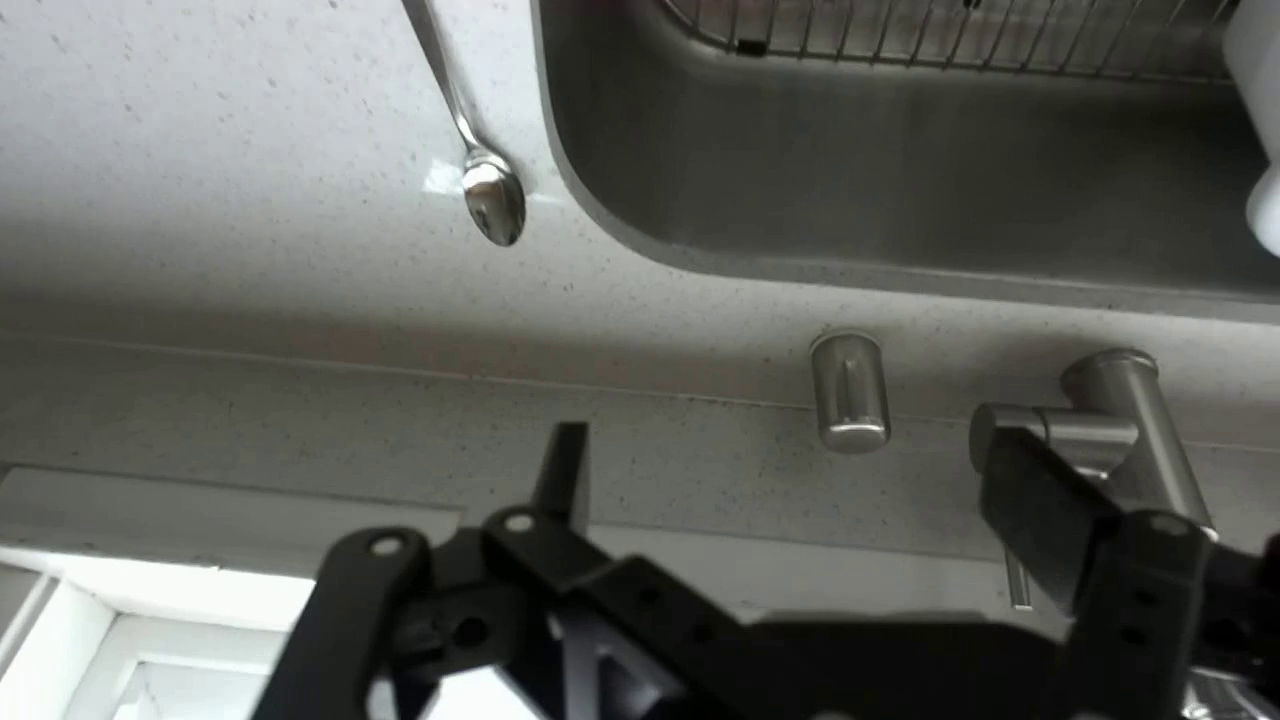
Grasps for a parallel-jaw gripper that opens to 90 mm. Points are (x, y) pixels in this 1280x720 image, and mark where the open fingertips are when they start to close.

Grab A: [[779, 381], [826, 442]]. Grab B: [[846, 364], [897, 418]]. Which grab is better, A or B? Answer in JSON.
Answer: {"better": "B", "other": "slips"}

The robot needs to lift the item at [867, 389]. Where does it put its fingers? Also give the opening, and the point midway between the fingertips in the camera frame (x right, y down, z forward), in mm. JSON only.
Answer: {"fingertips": [[799, 401], [904, 393]], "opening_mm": 63, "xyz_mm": [127, 22, 455]}

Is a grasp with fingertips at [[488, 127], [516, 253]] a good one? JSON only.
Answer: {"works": true}

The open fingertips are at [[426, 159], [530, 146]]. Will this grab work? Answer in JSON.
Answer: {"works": false, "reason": "slips"}

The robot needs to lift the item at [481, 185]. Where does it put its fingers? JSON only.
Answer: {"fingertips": [[457, 199], [543, 192]]}

